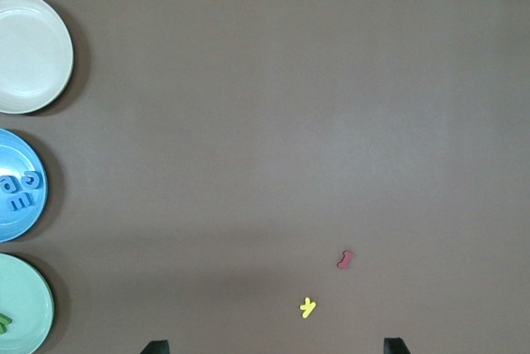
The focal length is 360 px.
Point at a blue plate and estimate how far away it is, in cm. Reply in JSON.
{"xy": [23, 182], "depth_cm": 62.3}
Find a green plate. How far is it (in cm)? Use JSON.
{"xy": [25, 295], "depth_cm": 63.9}
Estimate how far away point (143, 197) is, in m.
0.634
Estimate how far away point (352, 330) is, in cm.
65.3
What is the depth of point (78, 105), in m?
0.621
